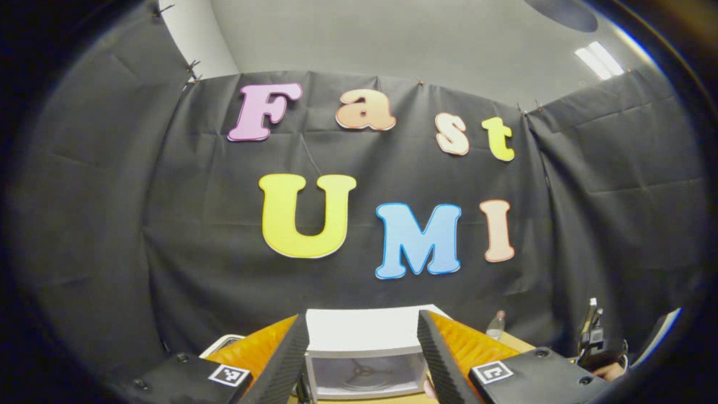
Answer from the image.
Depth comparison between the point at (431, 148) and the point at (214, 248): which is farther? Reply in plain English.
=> For the point at (431, 148) versus the point at (214, 248), the deeper object is the point at (431, 148).
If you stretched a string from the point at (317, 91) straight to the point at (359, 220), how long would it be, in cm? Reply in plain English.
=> The estimated distance from the point at (359, 220) to the point at (317, 91) is 66.5 centimeters.
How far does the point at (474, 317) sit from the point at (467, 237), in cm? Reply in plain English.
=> Taking depth into account, the point at (467, 237) and the point at (474, 317) are 41.0 centimeters apart.
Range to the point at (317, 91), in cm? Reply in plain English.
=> By my estimate, the point at (317, 91) is 91.1 centimeters from the camera.
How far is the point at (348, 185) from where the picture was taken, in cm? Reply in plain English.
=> The point at (348, 185) appears at a camera distance of 83.9 centimeters.
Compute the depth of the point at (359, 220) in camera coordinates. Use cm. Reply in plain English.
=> By my estimate, the point at (359, 220) is 82.2 centimeters from the camera.
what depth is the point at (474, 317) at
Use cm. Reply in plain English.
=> From the viewpoint of this photo, the point at (474, 317) is 79.3 centimeters away.
